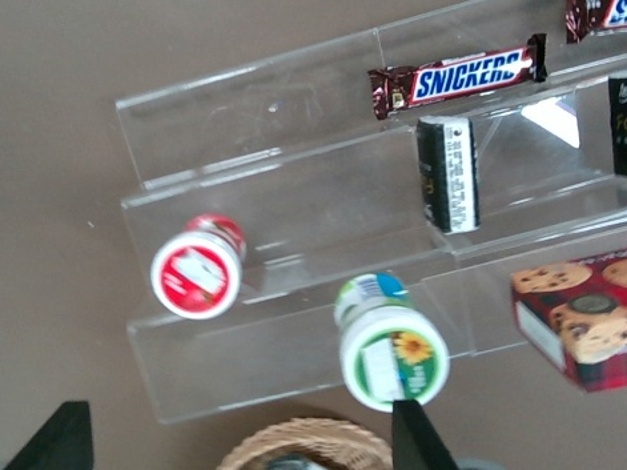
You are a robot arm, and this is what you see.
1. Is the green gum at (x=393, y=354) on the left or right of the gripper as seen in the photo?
Right.
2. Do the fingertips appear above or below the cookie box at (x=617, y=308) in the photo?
Below.
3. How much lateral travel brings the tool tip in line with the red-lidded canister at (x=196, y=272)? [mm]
41 millimeters left.
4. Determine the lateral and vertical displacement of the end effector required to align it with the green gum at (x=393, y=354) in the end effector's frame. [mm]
70 millimeters right; 26 millimeters down.
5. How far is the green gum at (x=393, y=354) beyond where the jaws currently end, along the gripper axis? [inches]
4.3 inches.
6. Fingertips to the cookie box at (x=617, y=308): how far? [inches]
8.7 inches.
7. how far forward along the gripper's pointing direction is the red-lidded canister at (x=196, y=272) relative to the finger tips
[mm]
169 millimeters.
